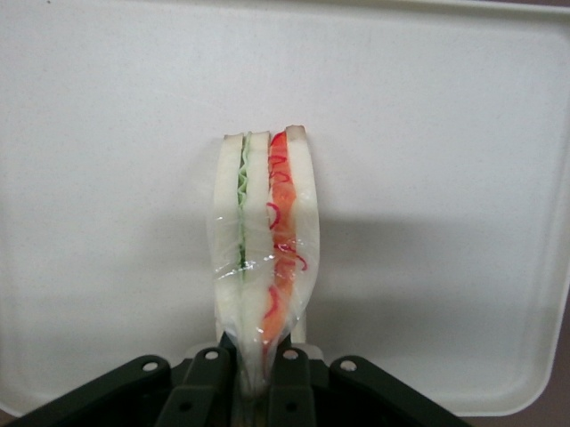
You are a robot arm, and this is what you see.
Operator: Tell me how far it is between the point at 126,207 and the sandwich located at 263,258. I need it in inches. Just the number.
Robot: 4.6
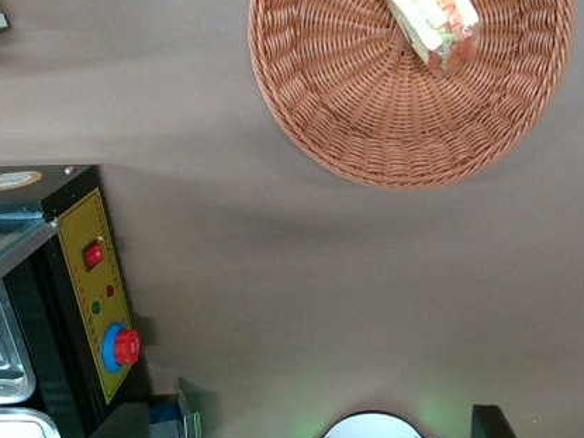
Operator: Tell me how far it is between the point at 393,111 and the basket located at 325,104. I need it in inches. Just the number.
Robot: 2.8
